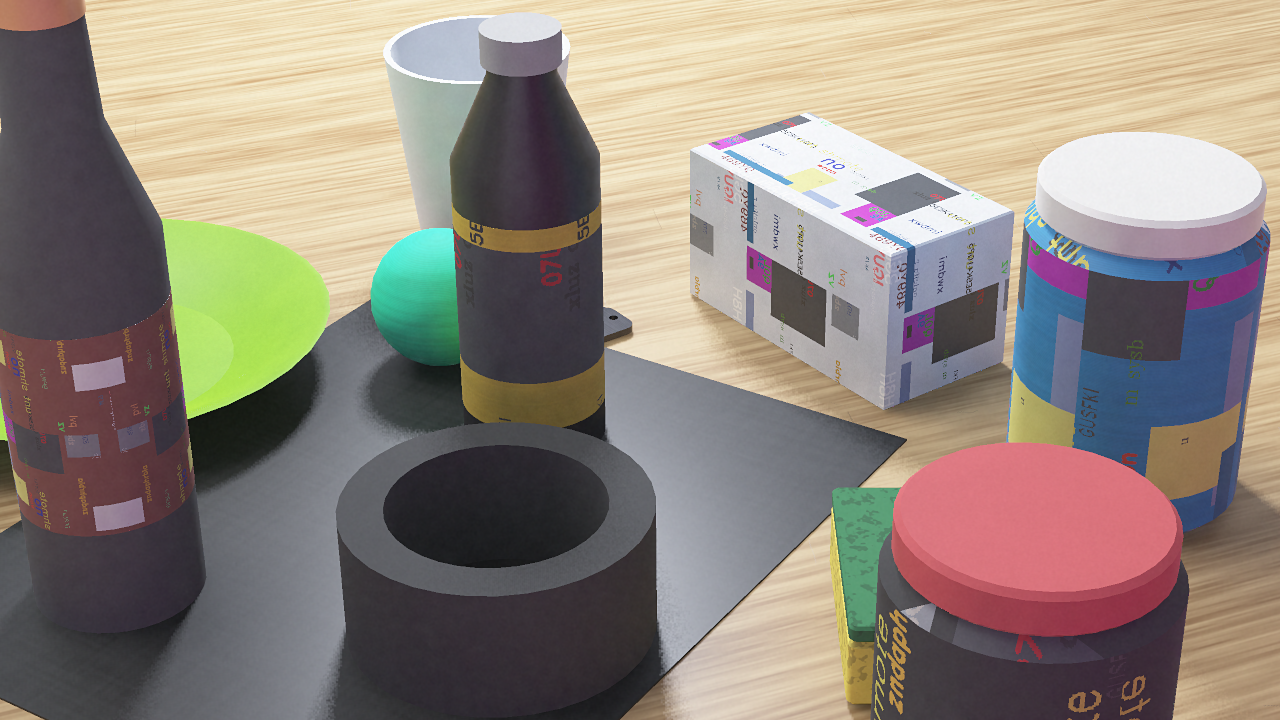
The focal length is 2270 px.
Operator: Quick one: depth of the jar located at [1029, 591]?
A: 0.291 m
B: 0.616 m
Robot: B
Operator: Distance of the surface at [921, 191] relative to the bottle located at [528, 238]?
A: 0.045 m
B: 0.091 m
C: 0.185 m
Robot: C
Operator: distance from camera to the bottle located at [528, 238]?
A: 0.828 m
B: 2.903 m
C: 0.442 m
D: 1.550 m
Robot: A
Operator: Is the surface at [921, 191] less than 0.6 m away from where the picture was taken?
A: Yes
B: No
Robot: B
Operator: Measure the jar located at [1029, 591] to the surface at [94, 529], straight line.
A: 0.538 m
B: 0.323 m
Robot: B
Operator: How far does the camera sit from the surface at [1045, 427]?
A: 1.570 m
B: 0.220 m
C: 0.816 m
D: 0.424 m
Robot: C
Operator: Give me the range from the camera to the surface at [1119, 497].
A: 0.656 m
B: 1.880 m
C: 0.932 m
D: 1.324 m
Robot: A
